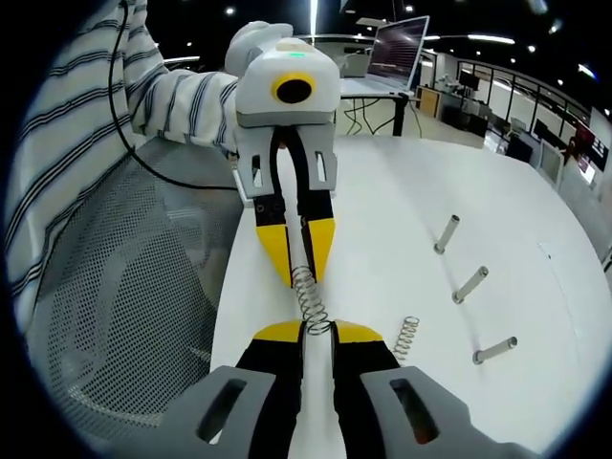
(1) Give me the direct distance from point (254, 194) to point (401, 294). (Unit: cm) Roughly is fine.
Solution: 18 cm
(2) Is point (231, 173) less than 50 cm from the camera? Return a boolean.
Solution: True
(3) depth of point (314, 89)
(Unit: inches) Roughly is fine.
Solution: 4 in
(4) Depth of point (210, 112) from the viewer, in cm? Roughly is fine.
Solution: 19 cm
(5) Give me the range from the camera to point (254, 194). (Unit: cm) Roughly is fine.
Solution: 14 cm
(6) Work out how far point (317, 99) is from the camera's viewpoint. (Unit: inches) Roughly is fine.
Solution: 5 in
